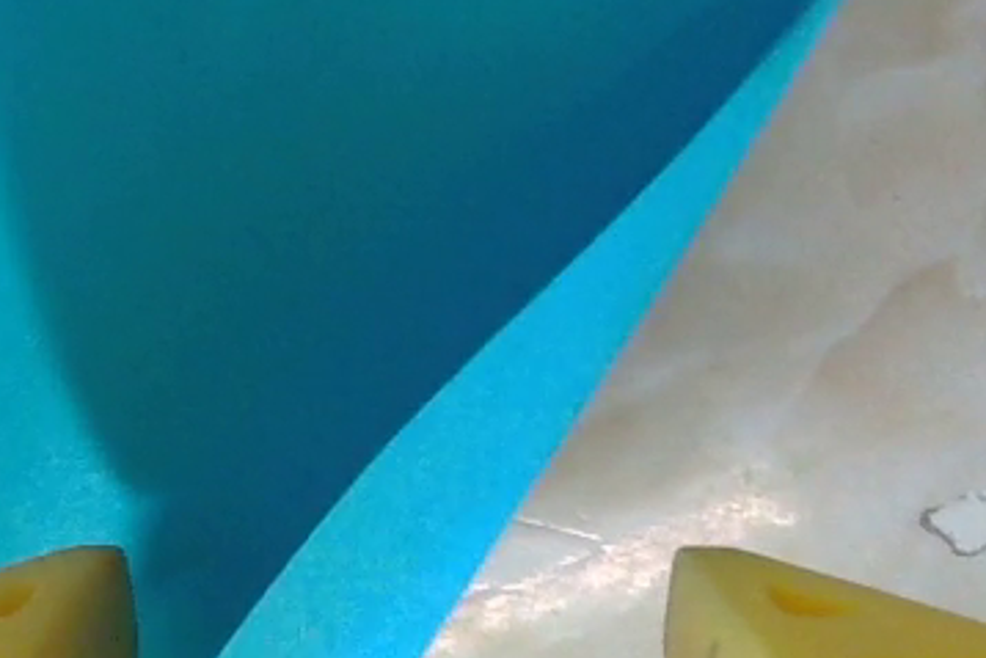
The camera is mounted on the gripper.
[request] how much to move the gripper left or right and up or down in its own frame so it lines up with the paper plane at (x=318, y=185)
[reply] Left 0.8 centimetres, then up 2.6 centimetres.
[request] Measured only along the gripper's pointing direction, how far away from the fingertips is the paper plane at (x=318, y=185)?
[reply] ~2.8 centimetres.
